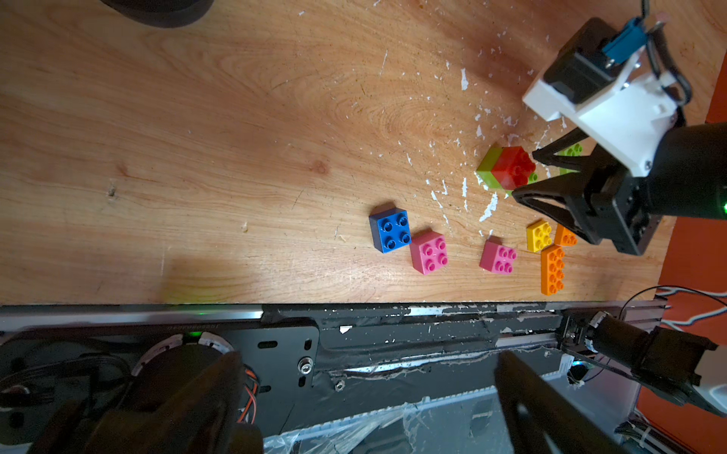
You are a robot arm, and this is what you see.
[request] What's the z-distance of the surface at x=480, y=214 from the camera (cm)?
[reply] That's 30.3 cm.
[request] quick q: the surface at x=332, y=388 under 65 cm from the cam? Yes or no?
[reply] Yes.
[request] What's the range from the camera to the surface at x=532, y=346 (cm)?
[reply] Maybe 39.0 cm.
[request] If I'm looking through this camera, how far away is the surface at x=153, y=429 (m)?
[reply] Close to 0.062 m.
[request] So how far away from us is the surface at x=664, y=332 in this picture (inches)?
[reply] That's 14.3 in.
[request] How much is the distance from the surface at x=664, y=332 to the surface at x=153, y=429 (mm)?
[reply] That's roughly 573 mm.
